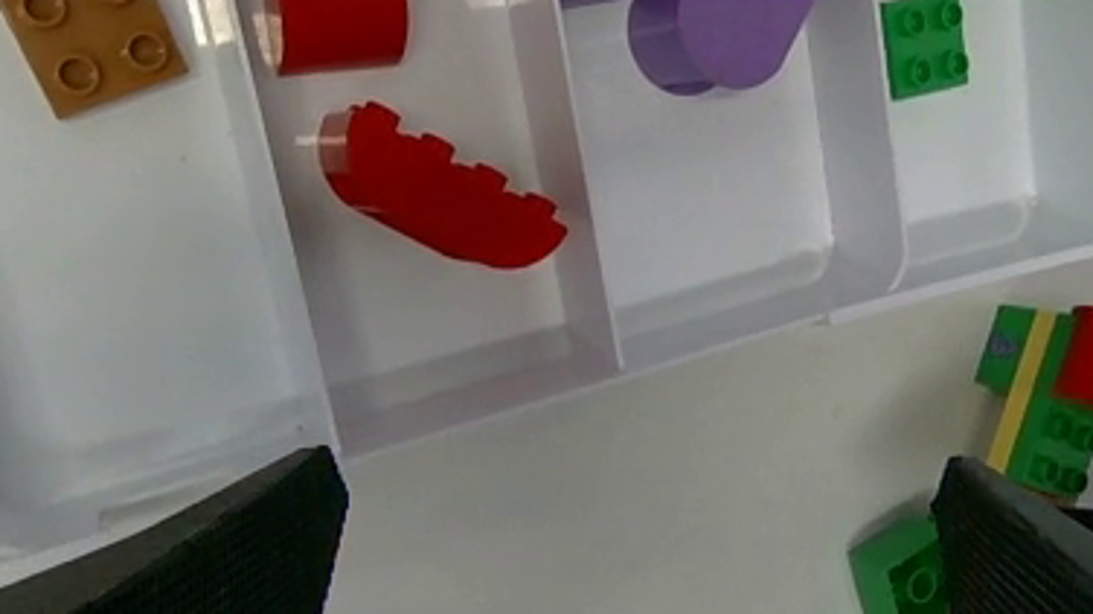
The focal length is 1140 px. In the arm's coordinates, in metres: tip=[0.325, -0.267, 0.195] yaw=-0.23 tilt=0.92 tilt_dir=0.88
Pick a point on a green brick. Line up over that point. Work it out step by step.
Green brick: pixel (925, 36)
Spot straight below the gripper: (321, 348)
Error right in the image ≈ 0.191 m
Error up in the image ≈ 0.097 m
Image right, in the arm's axes = (cos(yaw), sin(yaw)) = (cos(-0.23), sin(-0.23)) = (0.974, -0.228)
Image up, in the arm's axes = (-sin(yaw), cos(yaw)) = (0.228, 0.974)
Move = error right · image right + error up · image up = 0.191 · (0.974, -0.228) + 0.097 · (0.228, 0.974) = (0.208, 0.051) m
Target = tip + move = (0.325, -0.267) + (0.208, 0.051) = (0.533, -0.216) m
Distance to move = √(0.208² + 0.051²) = 0.214 m
Lined up to begin with (within 0.02 m)? 0.214 ≥ 0.02, so no
